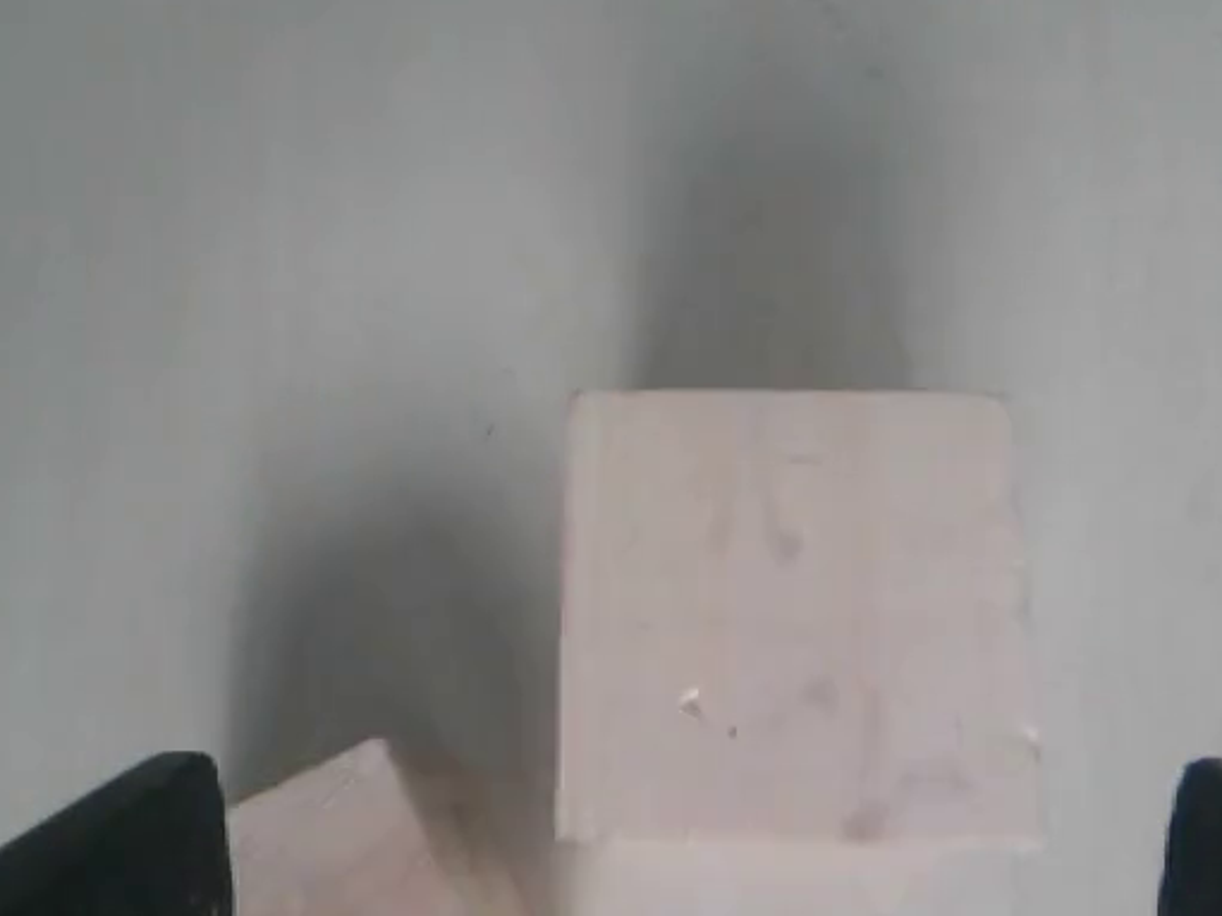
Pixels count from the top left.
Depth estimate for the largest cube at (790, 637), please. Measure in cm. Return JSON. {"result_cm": 20}
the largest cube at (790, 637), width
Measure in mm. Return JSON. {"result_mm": 76}
